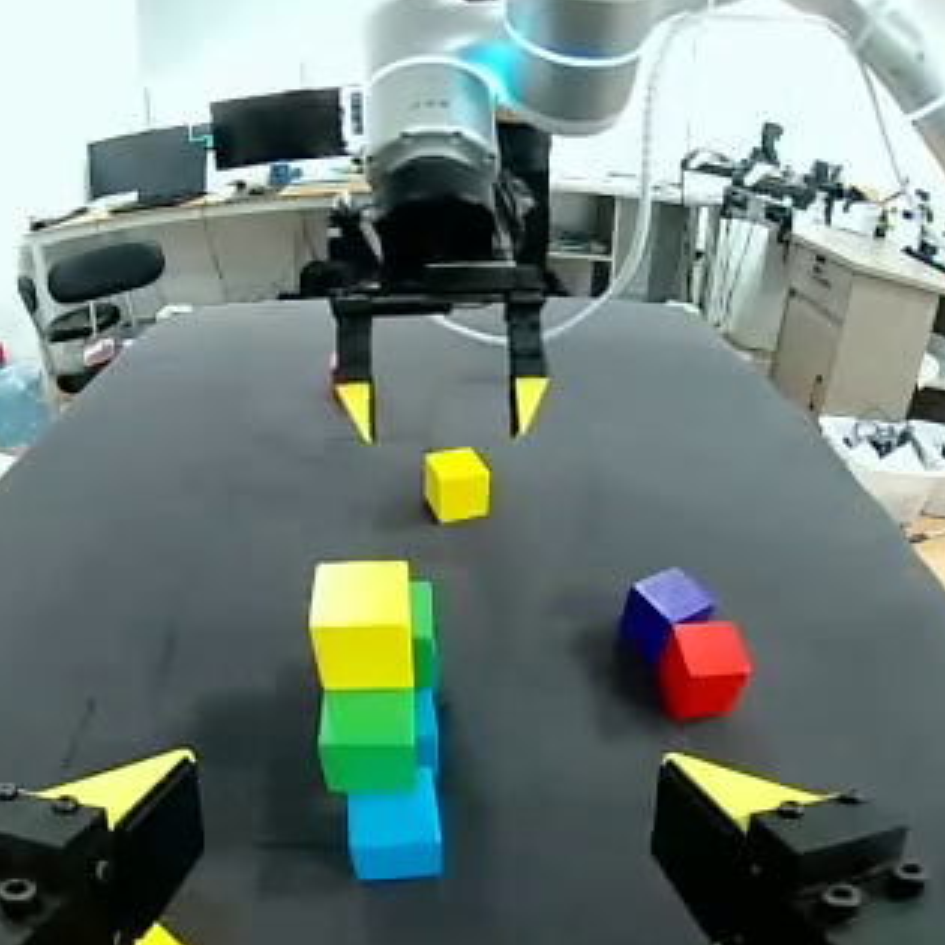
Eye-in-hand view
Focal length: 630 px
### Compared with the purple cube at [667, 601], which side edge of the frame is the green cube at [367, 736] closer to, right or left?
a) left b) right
a

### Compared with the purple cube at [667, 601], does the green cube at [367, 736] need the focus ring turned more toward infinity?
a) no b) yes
a

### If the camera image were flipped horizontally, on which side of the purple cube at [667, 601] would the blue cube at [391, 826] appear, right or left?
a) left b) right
b

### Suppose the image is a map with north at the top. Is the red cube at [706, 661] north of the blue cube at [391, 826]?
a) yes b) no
a

